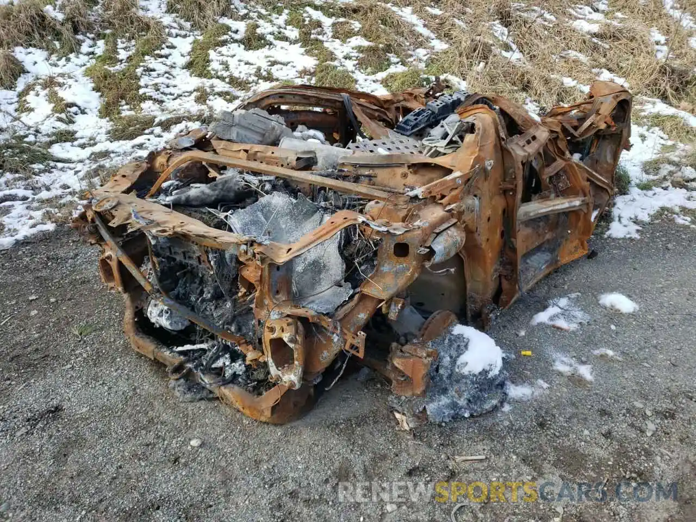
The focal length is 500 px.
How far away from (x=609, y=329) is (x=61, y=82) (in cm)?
832

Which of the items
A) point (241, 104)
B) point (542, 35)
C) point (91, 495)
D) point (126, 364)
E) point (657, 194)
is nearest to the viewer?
point (91, 495)

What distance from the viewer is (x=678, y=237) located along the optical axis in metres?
4.79

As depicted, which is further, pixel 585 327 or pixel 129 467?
pixel 585 327

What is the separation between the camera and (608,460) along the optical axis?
2.52 m

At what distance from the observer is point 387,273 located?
2.47 metres

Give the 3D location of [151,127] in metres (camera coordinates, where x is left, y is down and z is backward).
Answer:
(2.80, -1.91, -7.20)

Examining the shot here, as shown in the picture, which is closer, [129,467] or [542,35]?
[129,467]

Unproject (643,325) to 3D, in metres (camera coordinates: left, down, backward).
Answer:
(-2.09, 0.46, -3.56)

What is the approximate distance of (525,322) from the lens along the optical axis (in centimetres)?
362

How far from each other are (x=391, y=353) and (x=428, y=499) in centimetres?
71

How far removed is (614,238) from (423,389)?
322 centimetres

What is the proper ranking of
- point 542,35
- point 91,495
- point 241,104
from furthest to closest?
1. point 542,35
2. point 241,104
3. point 91,495

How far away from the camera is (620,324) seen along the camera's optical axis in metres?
3.59

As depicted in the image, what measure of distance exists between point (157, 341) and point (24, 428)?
828 millimetres

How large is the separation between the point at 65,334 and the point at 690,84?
9192 mm

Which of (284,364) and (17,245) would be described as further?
(17,245)

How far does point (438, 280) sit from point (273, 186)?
1.21 meters

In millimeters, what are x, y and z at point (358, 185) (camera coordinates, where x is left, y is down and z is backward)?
(-56, -422, -2822)

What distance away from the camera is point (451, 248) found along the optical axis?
258cm

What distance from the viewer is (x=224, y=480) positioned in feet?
8.09

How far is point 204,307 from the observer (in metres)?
2.95

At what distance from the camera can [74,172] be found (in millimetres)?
6207
